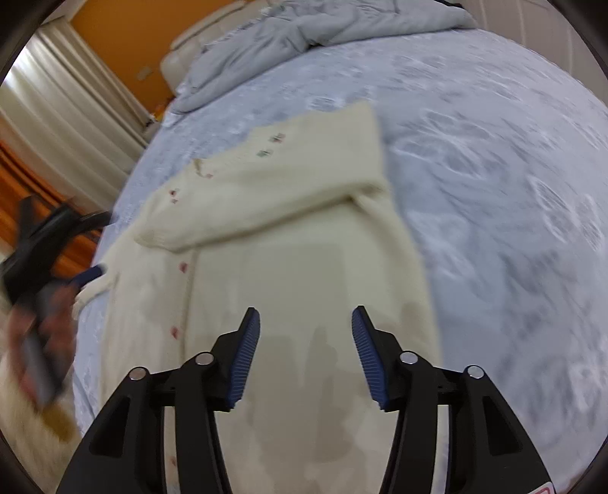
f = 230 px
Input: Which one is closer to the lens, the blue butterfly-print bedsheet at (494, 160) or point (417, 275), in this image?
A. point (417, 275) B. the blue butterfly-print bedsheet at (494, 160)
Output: A
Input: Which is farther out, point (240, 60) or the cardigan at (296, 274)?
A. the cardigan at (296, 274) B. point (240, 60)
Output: B
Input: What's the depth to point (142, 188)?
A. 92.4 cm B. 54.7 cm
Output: B
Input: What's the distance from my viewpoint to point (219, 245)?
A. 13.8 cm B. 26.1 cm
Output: B
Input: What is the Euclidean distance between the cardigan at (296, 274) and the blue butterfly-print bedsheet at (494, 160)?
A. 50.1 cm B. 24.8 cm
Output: B
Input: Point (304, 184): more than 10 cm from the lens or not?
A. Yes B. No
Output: A
